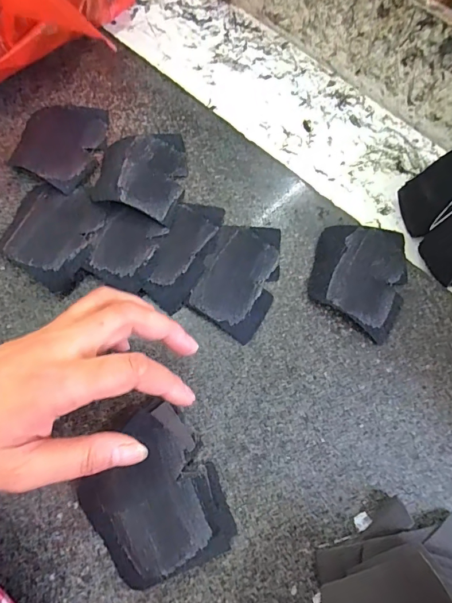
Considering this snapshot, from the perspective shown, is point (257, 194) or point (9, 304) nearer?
point (9, 304)

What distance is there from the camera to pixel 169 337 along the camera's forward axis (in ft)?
0.772

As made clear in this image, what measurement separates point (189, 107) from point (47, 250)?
19.6cm

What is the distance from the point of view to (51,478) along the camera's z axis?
20.2 centimetres

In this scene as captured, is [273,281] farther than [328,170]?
No

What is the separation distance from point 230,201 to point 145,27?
26.6 centimetres

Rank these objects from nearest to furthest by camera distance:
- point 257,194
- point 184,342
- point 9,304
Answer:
point 184,342 < point 9,304 < point 257,194

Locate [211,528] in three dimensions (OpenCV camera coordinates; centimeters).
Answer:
(-0.9, 14.5, 24.7)

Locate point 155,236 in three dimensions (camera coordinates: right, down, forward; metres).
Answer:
(-0.058, -0.053, 0.317)

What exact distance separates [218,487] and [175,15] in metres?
0.495

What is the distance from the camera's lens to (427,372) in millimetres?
301

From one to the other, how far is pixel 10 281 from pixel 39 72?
222 millimetres

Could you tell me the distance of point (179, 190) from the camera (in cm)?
34.0

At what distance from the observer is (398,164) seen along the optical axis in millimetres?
393

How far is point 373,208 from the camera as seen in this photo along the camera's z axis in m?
0.375

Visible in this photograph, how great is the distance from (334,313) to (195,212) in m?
0.144

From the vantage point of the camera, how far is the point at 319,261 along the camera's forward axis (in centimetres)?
32.4

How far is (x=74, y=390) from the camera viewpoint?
7.65 inches

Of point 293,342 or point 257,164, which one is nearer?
point 293,342

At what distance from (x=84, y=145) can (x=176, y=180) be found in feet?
0.287

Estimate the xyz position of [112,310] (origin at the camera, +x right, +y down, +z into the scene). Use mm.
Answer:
(-65, 5, 222)

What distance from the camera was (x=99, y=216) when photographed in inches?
12.51

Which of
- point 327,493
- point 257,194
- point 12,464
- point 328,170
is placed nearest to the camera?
point 12,464
